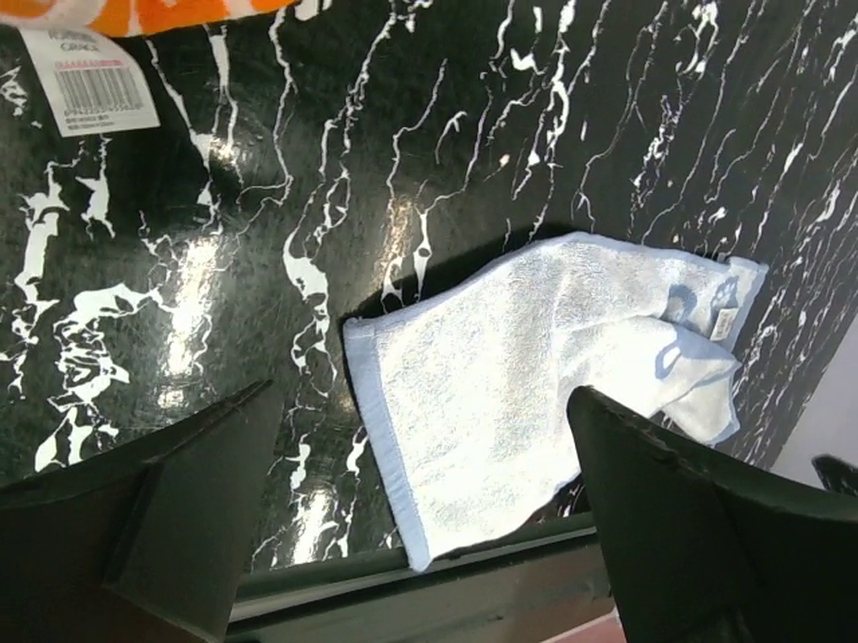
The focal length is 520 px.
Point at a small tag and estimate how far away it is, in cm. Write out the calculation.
Pixel: (94, 83)
Edges: (46, 94), (134, 60)
Apparent size = √((134 − 46)² + (94 − 60)²) = 94 px
Physical size ≈ 2.9 cm
Depth = focal length × physical size ÷ apparent size = 520 × 2.9 ÷ 94 = 16.0 cm
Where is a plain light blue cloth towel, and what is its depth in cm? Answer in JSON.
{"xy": [465, 375], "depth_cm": 31.9}
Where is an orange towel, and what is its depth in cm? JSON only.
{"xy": [150, 23], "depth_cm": 16.7}
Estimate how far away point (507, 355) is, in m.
0.33
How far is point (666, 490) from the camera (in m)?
0.09
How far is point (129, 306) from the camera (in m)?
0.20
